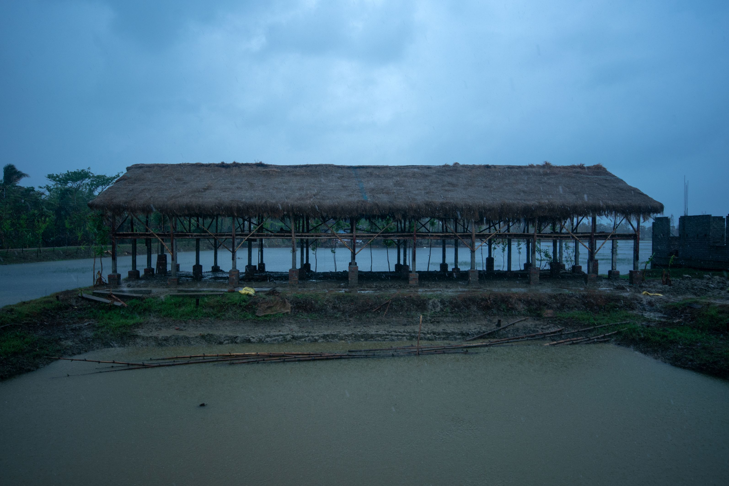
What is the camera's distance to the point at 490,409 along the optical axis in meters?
5.99

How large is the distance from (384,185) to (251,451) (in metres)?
11.0

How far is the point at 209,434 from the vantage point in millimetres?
5367

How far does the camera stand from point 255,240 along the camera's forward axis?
671 inches

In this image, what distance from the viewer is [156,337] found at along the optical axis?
31.0 ft

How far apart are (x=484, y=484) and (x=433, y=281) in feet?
34.5

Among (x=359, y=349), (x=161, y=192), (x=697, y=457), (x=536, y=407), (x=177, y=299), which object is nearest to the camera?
(x=697, y=457)

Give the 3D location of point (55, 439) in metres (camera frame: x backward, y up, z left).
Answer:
(-5.23, -2.66, 4.18)

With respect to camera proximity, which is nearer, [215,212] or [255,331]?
[255,331]

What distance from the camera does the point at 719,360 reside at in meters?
7.38

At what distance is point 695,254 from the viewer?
58.9 feet

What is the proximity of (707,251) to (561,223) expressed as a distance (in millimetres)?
8174

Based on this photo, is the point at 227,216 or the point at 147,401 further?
the point at 227,216

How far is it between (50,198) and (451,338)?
129ft

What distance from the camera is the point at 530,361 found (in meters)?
8.06

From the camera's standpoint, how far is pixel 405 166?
1639 cm

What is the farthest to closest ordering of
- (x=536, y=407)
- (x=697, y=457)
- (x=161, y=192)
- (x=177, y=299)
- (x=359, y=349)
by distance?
(x=161, y=192), (x=177, y=299), (x=359, y=349), (x=536, y=407), (x=697, y=457)

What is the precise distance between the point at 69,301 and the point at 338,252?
126 ft

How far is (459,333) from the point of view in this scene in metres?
9.86

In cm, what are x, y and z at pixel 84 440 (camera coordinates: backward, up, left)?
(-523, -266, 379)

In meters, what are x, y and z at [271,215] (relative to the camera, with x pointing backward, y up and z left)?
(-13.09, 0.94, 3.15)

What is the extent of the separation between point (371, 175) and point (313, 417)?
11217 mm

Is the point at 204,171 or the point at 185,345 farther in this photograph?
the point at 204,171
